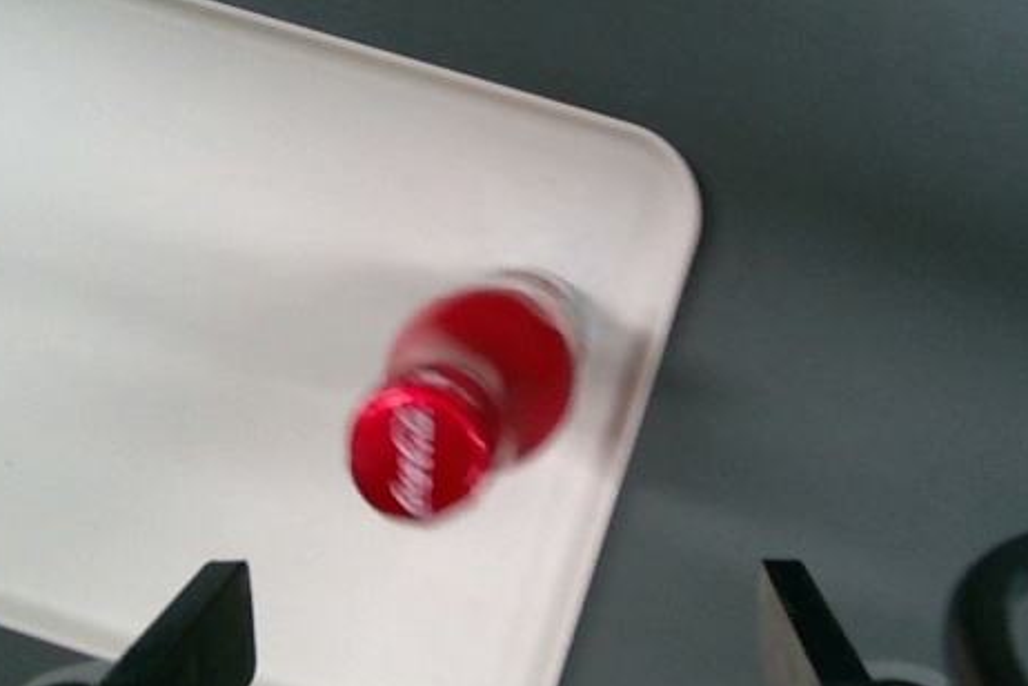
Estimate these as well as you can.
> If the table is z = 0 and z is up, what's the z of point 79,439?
It's 0.0 cm up.
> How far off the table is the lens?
It's 34.9 cm up.
